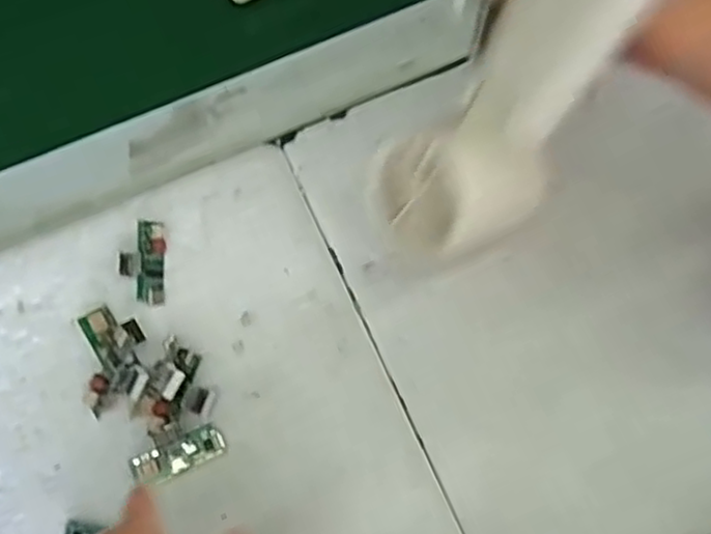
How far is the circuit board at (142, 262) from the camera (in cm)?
34.5
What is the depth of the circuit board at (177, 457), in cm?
31.9
